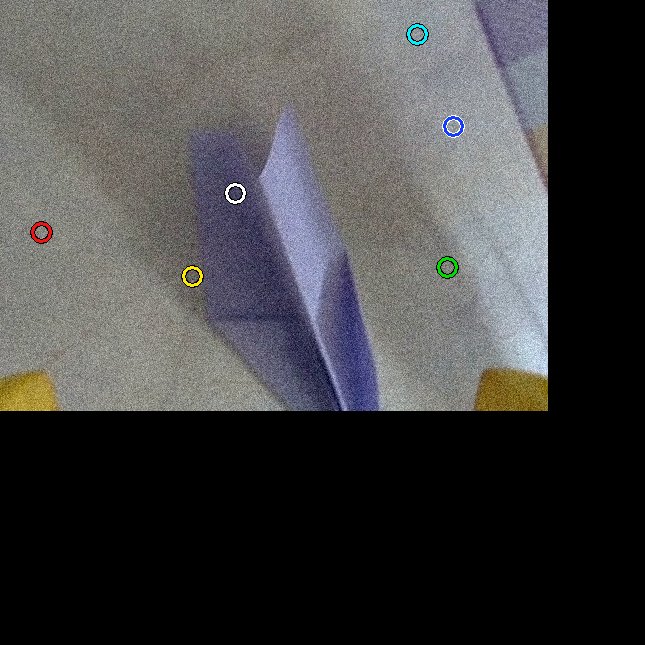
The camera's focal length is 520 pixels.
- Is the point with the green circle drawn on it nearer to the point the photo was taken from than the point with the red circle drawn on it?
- No.
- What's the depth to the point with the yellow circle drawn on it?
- It's about 0.223 m away.
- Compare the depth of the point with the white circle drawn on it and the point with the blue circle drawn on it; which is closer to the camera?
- Closer: the point with the white circle drawn on it
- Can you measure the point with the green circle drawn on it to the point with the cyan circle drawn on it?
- That's roughly 0.215 m.
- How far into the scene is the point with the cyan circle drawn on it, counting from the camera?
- 0.466 m.
